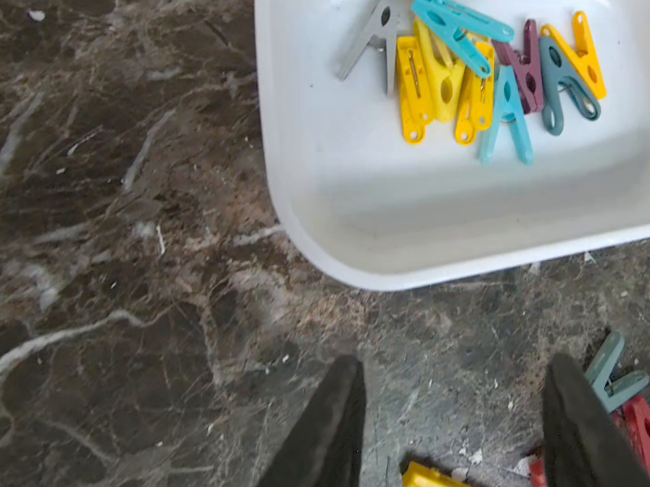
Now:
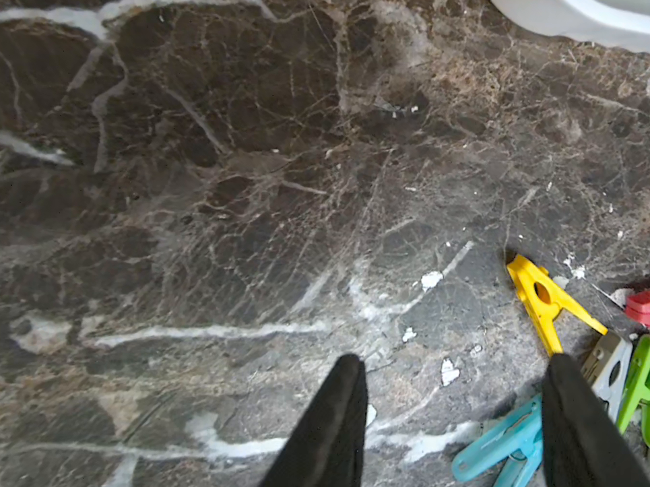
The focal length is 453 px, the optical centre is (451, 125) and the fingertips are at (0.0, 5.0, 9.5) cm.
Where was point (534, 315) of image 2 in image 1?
out of view
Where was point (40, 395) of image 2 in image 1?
out of view
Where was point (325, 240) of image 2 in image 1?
out of view
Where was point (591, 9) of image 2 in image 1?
[381, 282]
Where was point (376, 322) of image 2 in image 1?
out of view
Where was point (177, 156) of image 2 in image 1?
[68, 482]
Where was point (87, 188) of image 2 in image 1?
out of view
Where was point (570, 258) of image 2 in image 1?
[465, 447]
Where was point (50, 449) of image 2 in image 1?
out of view
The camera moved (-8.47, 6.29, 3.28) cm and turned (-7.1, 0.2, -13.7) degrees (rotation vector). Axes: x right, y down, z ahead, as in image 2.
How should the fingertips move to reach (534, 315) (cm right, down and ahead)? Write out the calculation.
Same point in image 1: out of view, so can't triangulate
Estimated depth ≈ 19.9 cm
Right of the camera ≈ 3.6 cm
Down from the camera ≈ 7.8 cm
From the fingertips = (right, down, depth) - fingertips = (3.6, 7.8, 19.9) - (0.0, 5.0, 9.5) = (3.6, 2.8, 10.4) cm
If I closed now, would that point be between the fingertips? no
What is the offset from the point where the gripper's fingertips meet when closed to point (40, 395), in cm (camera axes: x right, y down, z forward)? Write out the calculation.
Same point in image 1: out of view, so can't triangulate
Estimated depth ≈ 15.4 cm
Right of the camera ≈ -14.1 cm
Down from the camera ≈ 8.6 cm
From the fingertips = (right, down, depth) - fingertips = (-14.1, 8.6, 15.4) - (0.0, 5.0, 9.5) = (-14.1, 3.6, 5.9) cm
If I closed now, would that point be between the fingertips? no
